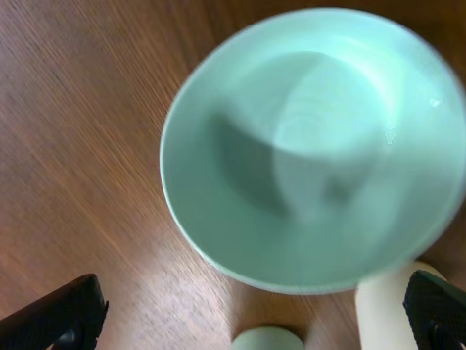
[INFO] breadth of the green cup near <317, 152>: 119 mm
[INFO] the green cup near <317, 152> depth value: 169 mm
